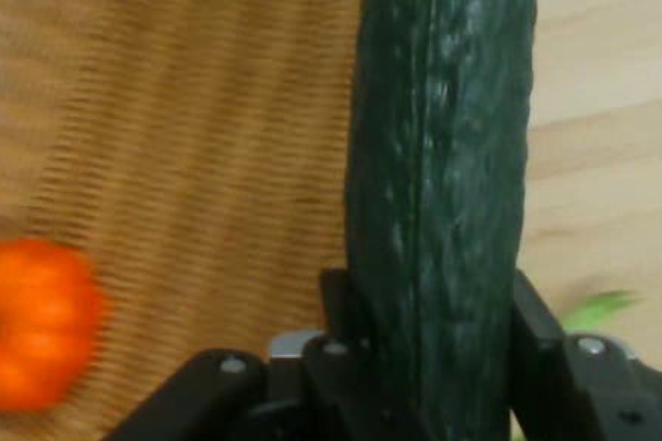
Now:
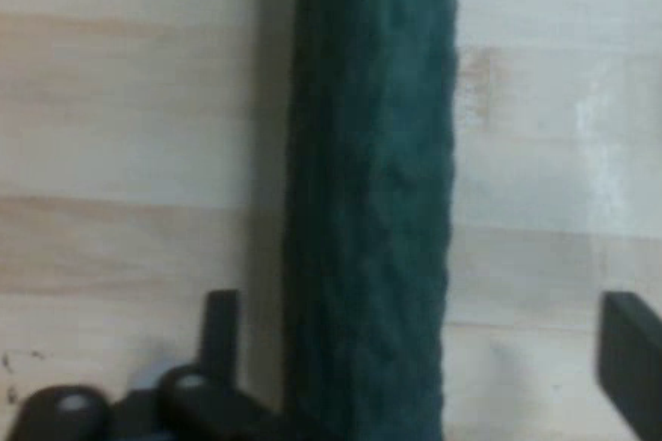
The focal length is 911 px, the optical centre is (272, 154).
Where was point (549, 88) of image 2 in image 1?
out of view
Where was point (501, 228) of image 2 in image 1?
out of view
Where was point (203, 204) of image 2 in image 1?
[624, 101]
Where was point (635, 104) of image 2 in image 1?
out of view
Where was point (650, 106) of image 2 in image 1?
out of view
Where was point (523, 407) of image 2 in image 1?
out of view
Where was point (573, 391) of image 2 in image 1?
out of view
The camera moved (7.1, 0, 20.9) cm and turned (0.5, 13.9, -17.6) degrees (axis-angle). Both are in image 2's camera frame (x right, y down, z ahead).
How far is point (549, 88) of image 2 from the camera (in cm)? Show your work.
Match in image 1: out of view, so can't triangulate
Depth: about 23.4 cm
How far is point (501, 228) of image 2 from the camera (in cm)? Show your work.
Match in image 1: out of view, so can't triangulate
Depth: about 22.5 cm
